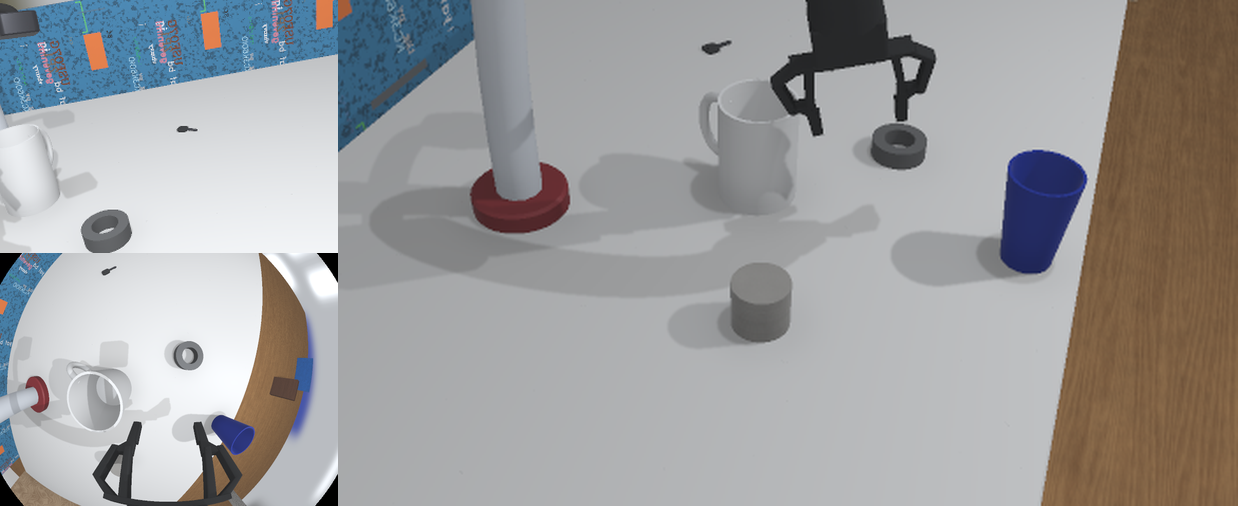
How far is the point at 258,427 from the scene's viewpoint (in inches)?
60.32

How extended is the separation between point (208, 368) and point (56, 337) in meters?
0.356

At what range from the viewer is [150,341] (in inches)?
8.75

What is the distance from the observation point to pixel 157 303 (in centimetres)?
21.5

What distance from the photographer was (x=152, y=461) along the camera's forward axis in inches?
10.00

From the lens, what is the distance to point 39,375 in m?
0.171

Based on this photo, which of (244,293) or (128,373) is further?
(244,293)

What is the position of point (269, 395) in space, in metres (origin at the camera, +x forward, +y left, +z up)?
(1.502, -1.667, -0.270)

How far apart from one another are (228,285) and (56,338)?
1.537 ft

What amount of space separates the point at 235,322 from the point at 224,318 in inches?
1.62

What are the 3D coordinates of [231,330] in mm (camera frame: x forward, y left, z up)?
(257, -156, 124)

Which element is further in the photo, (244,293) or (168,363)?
(244,293)

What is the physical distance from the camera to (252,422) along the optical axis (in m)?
1.465

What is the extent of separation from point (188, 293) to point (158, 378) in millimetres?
205

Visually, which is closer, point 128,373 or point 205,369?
point 128,373

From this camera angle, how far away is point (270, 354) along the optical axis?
141.6cm

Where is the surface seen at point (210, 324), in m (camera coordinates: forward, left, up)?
(0.244, -0.096, 0.127)

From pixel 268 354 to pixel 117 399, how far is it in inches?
80.97

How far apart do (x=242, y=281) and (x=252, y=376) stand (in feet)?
4.679

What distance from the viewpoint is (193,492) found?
144.0 cm

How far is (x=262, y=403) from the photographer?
1.473 m
